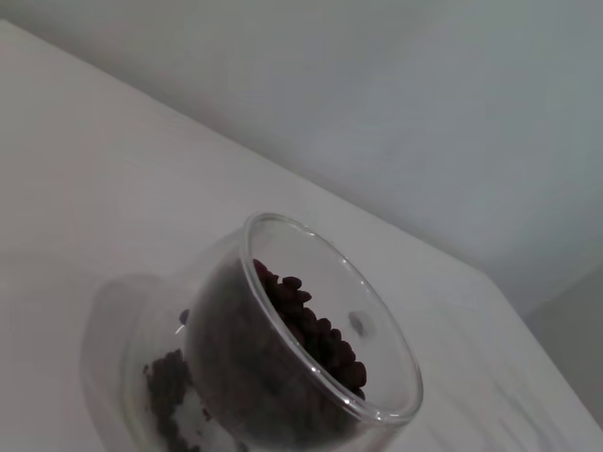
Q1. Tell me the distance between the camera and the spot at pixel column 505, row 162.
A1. 26.6 in from the camera.

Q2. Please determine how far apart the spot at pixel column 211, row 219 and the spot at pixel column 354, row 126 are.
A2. approx 8.9 in

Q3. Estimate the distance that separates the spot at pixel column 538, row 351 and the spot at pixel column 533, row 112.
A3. Somewhere around 14.0 in.

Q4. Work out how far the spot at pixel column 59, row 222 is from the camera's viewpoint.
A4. Roughly 10.1 in.

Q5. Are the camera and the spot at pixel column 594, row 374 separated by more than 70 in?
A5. No

